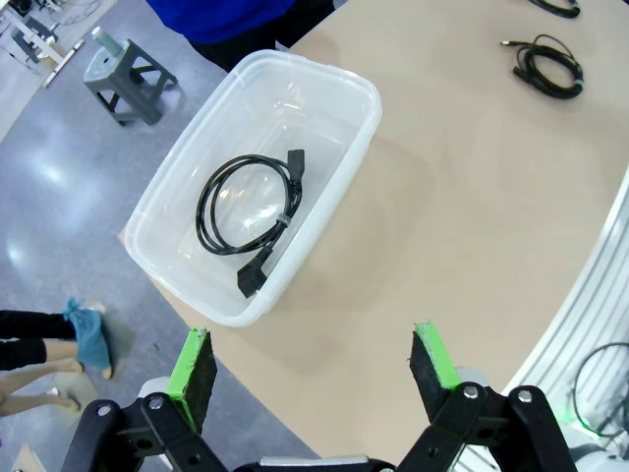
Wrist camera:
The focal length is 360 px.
> depth of the spot at (44, 443)
[1] 787 mm
[2] 1448 mm
[2] 1448 mm
> Between the spot at (195, 209) and the spot at (54, 104), what's closest to the camera?
[1] the spot at (195, 209)
[2] the spot at (54, 104)
[1] the spot at (195, 209)
> Measure how far the spot at (195, 209) and the spot at (44, 443) are from each other.
[1] 2144 mm
[2] 3260 mm
[1] 2144 mm
> For this image, is the spot at (67, 416) less than 870 mm away from the camera?
[1] Yes
[2] No
[2] No
> I need to know which is nearer the camera, the spot at (330, 130) or the spot at (545, 266).
[1] the spot at (545, 266)
[2] the spot at (330, 130)
[1] the spot at (545, 266)
> Work out how far the spot at (552, 99) is from the camera's viewpoint.
[1] 168 mm
[2] 466 mm
[3] 101 mm
[4] 279 mm
[2] 466 mm
> Tell me the distance between the spot at (552, 99) and the spot at (545, 266).
[1] 551 mm
[2] 2012 mm
[3] 1053 mm
[4] 288 mm
[4] 288 mm
